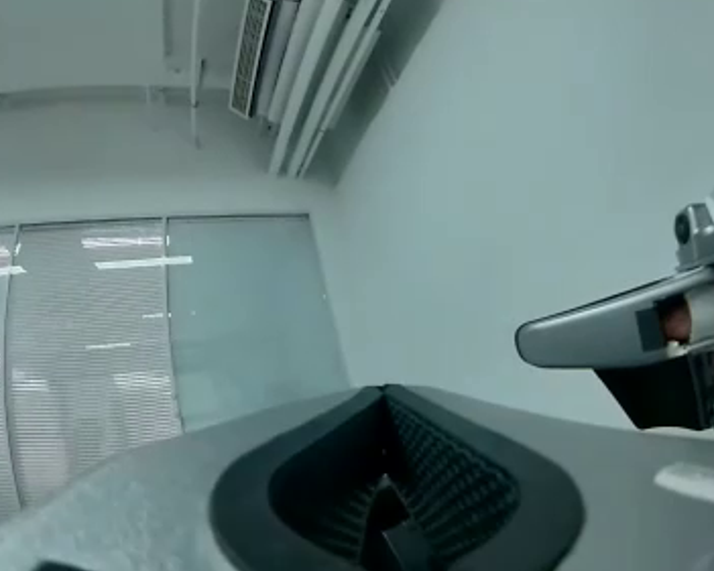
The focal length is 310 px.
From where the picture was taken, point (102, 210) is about 191.9 cm away.
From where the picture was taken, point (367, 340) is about 244.5 cm away.
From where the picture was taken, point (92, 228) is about 186.5 cm away.
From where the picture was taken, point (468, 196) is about 144.6 cm away.
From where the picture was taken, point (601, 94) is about 79.7 cm away.
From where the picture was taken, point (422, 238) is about 178.2 cm away.
